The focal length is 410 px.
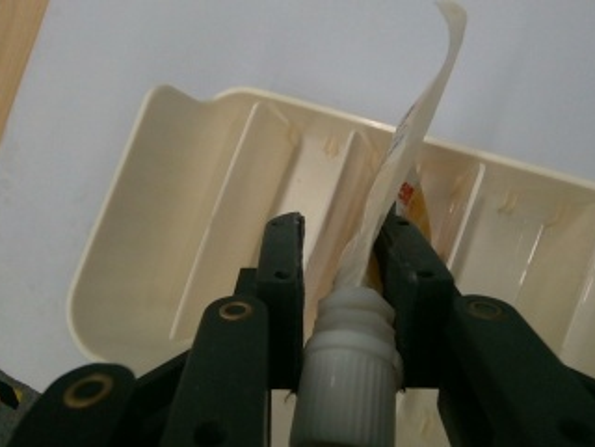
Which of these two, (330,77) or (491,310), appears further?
(330,77)

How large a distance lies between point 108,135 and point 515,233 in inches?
10.62

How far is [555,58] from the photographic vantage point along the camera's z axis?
218mm

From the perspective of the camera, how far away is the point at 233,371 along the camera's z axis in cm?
5.9

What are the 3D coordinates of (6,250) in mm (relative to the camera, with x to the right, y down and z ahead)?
(-219, 20, 301)

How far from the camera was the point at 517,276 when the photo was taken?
0.211 m

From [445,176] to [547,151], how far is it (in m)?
0.058

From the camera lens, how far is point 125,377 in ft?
0.201

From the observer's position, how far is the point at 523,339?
0.065 m

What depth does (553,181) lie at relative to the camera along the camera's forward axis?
0.172 metres

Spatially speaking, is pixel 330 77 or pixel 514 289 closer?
pixel 514 289

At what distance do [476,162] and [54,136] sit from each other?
0.290 meters

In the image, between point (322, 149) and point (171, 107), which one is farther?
point (322, 149)

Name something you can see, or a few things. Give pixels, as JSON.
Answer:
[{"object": "soft pouch", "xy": [408, 157]}]

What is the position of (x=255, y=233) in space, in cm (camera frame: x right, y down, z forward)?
(-2.4, 0.6, 23.6)

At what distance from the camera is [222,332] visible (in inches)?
2.69

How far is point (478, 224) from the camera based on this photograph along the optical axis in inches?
8.55

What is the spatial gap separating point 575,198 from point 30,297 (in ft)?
1.122
